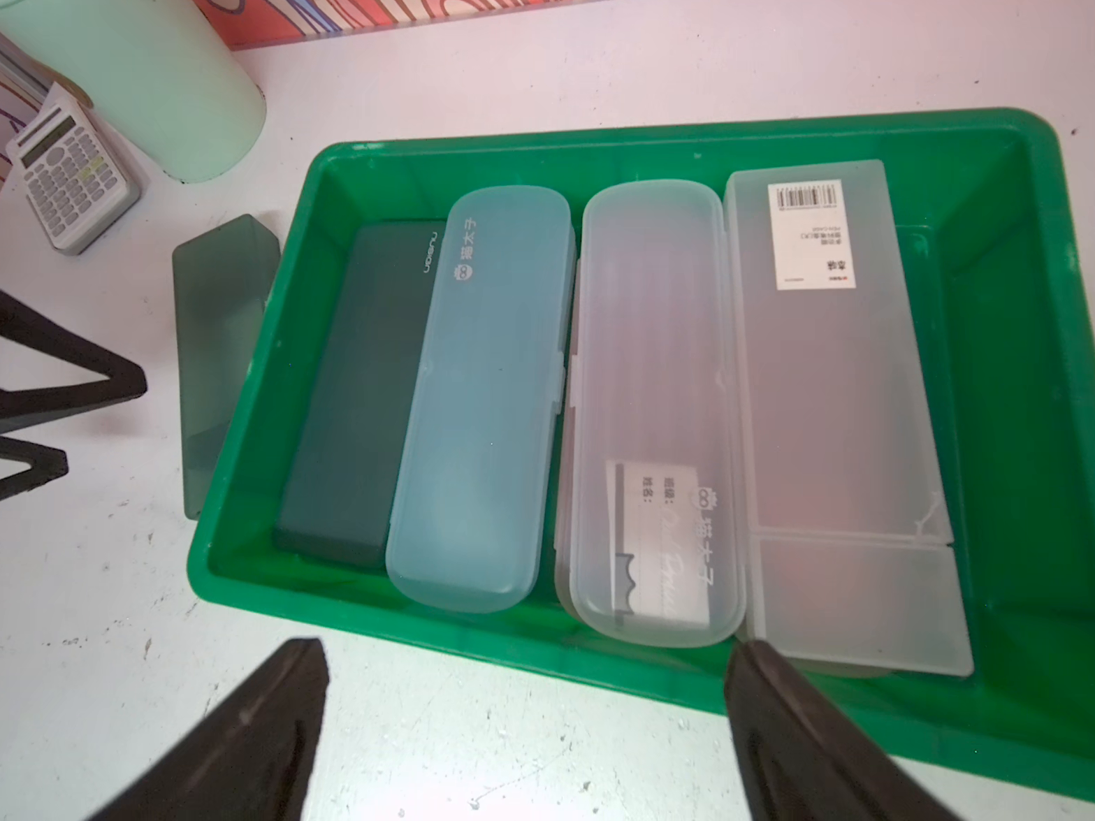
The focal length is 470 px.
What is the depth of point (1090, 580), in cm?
16.4
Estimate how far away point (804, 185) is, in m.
0.239
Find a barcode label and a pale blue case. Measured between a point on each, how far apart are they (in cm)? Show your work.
Barcode label: at (810, 228), depth ≈ 23.1 cm
Pale blue case: at (466, 519), depth ≈ 22.9 cm
Difference across the image ≈ 21.5 cm
Depth difference = 23.1 − 22.9 = 0.2 cm
Total distance = √(difference across the image² + depth difference²) = √(21.5² + 0.2²) = 21.5 cm
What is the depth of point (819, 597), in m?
0.185
